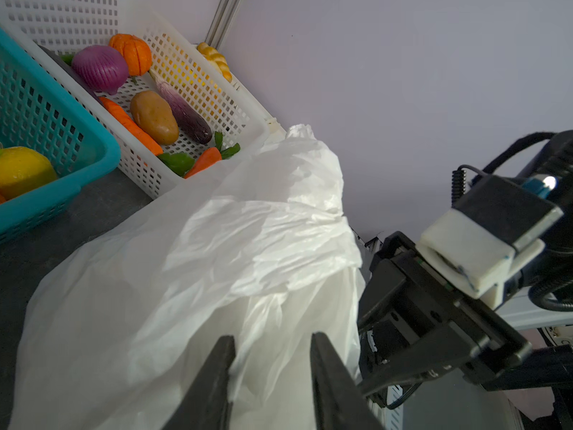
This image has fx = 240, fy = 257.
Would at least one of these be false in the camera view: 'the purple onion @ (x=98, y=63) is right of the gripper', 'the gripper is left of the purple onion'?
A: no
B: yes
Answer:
B
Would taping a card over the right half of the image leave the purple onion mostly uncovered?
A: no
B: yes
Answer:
B
